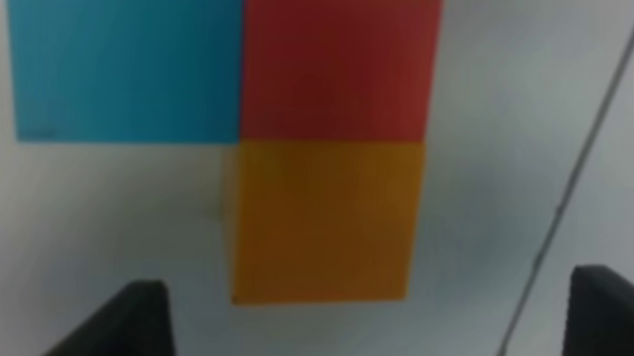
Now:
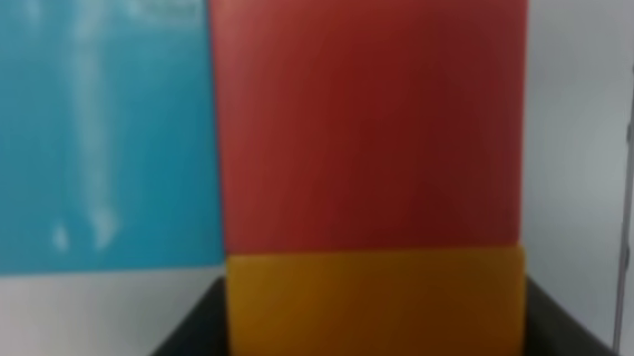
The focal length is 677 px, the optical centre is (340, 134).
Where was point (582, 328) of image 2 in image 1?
on the gripper
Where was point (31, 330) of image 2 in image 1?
out of view
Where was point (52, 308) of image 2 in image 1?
out of view
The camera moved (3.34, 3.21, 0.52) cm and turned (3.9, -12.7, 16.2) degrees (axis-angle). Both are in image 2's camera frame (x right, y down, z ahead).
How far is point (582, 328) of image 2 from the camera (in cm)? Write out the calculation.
Match in image 1: it moves with the camera, so can't triangulate
Depth by eye ≈ 11.3 cm
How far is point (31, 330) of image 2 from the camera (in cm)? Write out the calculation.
Match in image 1: out of view, so can't triangulate
Depth by eye ≈ 19.0 cm
